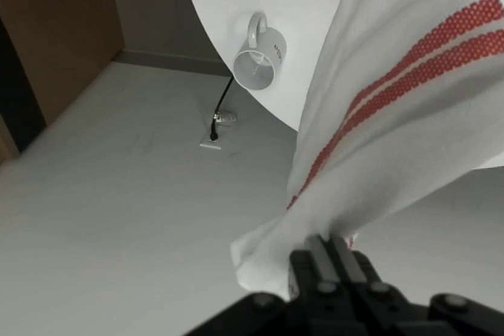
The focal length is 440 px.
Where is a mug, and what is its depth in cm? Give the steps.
Position in the image: (269, 51)
Edge pixels: (246, 89), (272, 27)
Span in pixels = √((272 − 246)² + (89 − 27)²) = 67 px
Physical span ≈ 12.0 cm
Depth = focal length × physical span ÷ span in pixels = 440 × 12.0 ÷ 67 = 78.8 cm
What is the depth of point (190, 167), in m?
1.355
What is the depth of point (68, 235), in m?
1.194
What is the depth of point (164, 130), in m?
1.495
